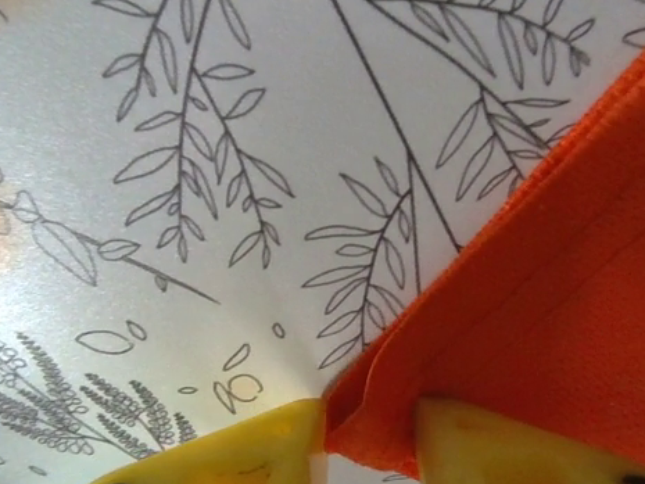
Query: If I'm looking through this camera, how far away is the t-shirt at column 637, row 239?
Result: Depth: 2.8 in.
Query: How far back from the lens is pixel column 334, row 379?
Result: The camera is 3.5 in from pixel column 334, row 379.
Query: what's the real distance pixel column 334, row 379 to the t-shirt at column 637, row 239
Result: They're about 2.0 in apart.
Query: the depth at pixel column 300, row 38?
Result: It's 2.5 in away.
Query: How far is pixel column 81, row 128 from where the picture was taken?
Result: I'd estimate 2.8 in.
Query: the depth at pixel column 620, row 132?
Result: I'd say 2.5 in.
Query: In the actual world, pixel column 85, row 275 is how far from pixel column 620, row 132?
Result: Estimated: 3.0 in.
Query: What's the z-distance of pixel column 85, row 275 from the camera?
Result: Pixel column 85, row 275 sits about 3.3 in away.
